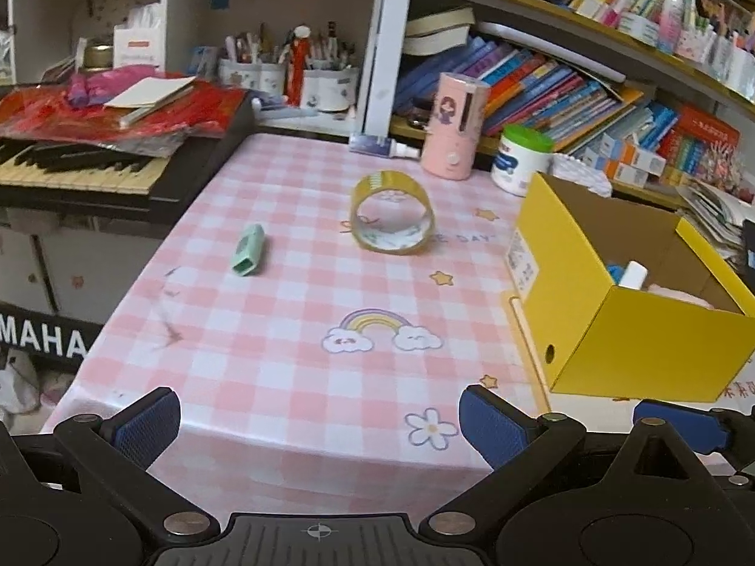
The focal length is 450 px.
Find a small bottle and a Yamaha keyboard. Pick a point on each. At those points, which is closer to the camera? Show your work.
Small bottle: at (361, 143), depth: about 71.9 cm
Yamaha keyboard: at (24, 163), depth: about 55.9 cm
Compare the depths: 55.9 < 71.9
Closer to the camera: Yamaha keyboard
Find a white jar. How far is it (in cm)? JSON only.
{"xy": [523, 154], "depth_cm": 64.7}
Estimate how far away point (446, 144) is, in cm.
66.6
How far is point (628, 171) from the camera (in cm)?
74.3
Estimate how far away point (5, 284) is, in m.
1.118
